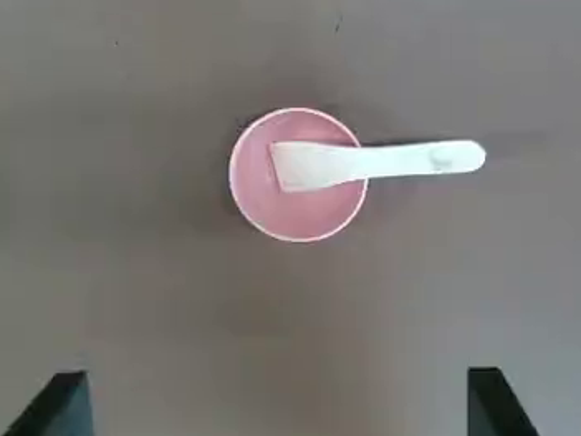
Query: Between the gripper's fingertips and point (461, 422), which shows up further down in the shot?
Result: Point (461, 422)
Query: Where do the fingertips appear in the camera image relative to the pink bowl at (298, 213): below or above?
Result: Below
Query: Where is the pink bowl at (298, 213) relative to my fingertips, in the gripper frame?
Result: 12 mm left; 53 mm down; 430 mm forward
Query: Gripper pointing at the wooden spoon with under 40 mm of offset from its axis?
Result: No
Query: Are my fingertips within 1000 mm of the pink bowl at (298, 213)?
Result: Yes
